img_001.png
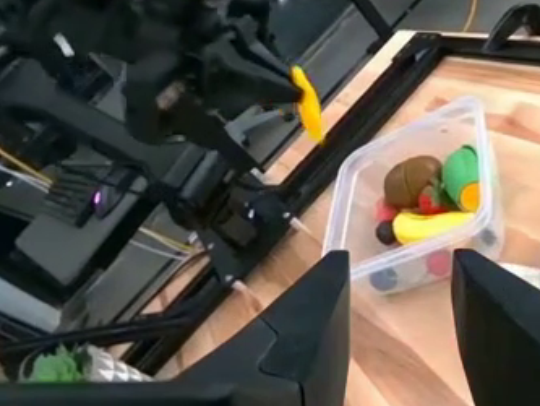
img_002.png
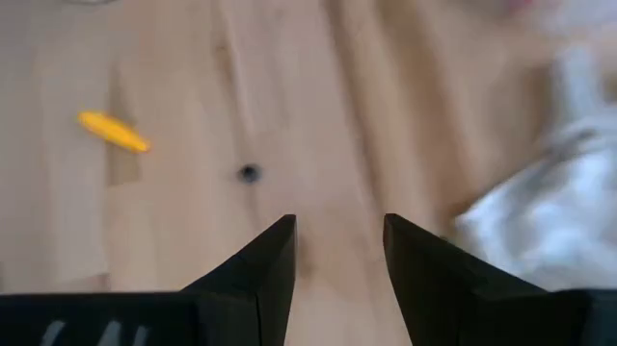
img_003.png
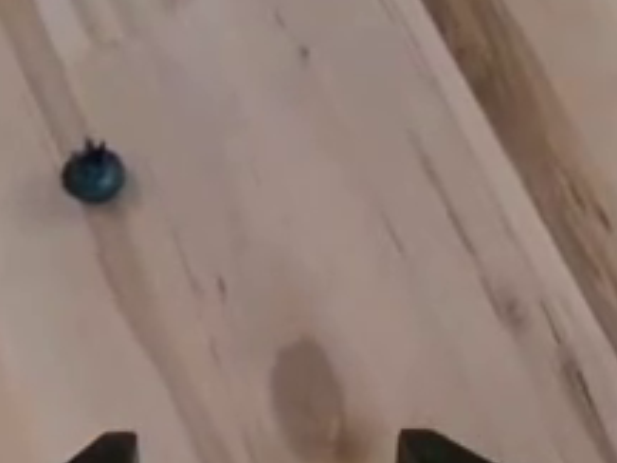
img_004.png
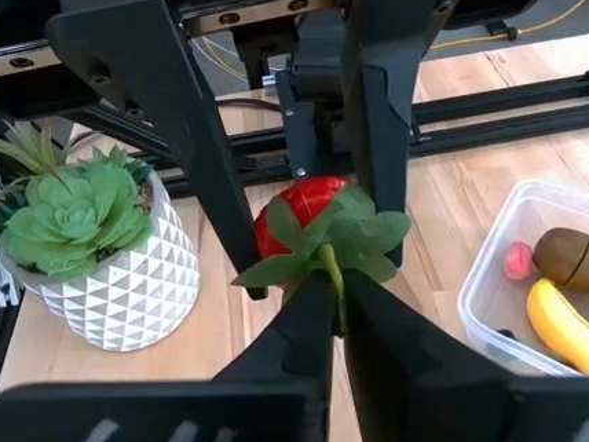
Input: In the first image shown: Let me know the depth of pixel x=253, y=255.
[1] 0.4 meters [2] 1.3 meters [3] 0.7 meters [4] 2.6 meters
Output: [3]
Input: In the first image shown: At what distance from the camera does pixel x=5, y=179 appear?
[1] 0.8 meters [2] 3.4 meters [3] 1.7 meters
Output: [2]
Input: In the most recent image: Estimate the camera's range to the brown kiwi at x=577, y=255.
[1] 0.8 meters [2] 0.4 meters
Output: [2]
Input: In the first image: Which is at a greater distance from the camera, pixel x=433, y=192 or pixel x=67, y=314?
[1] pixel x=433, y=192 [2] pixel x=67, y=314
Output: [2]
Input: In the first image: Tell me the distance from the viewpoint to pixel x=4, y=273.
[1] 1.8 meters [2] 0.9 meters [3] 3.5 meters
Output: [3]
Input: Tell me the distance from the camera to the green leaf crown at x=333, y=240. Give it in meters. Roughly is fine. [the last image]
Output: 0.1 meters.
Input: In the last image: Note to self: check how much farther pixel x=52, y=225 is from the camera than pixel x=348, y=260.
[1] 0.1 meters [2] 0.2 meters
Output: [2]
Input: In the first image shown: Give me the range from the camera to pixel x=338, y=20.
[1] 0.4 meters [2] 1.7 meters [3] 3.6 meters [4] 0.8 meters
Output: [3]
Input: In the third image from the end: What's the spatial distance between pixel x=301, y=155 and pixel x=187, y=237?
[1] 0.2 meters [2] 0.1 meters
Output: [2]
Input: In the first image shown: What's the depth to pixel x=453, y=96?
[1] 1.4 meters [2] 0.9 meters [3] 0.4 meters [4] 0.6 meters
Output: [4]
